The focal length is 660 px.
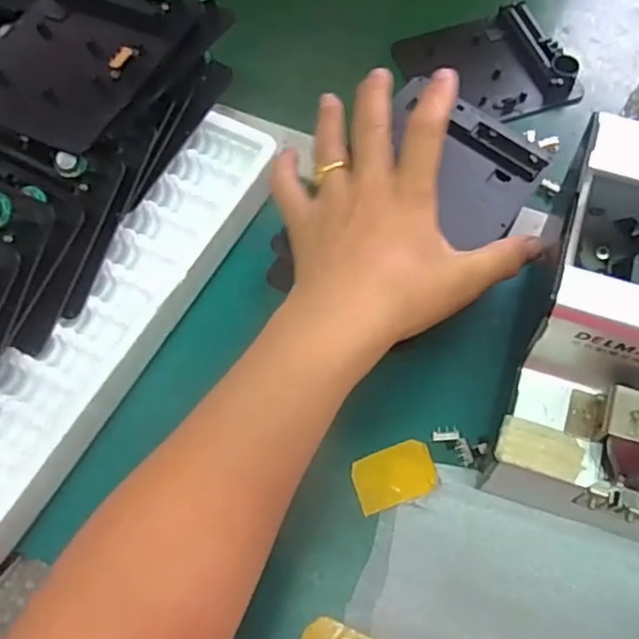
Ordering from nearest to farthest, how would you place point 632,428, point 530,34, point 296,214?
1. point 632,428
2. point 296,214
3. point 530,34

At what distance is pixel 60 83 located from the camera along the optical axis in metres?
0.422

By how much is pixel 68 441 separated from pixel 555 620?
0.955 feet

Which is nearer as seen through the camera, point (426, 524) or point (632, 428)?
point (632, 428)

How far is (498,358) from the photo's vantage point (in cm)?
39.7

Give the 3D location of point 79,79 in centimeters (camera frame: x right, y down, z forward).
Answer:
(-14.4, -14.7, 42.0)

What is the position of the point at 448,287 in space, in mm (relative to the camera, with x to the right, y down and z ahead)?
(67, -16, 332)

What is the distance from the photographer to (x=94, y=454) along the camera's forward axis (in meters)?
0.423

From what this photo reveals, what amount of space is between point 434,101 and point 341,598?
0.282 meters

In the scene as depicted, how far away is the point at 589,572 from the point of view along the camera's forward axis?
357mm

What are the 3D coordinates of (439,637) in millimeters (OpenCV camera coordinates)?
(67, 175, 358)

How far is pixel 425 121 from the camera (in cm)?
34.9

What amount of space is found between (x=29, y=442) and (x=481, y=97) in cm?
41.1

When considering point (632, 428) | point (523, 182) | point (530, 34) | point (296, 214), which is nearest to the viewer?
point (632, 428)

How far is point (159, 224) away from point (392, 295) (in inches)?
8.54

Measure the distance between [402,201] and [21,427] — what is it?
26.2 cm

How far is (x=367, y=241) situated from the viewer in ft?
1.070

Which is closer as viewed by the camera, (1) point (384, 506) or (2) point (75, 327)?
(1) point (384, 506)

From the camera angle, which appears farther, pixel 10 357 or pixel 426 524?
pixel 10 357

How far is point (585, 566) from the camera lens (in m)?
0.359

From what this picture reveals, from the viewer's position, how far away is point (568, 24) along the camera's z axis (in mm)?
562

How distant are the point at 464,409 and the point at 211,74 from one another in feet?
0.970

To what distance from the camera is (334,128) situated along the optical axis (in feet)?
1.270
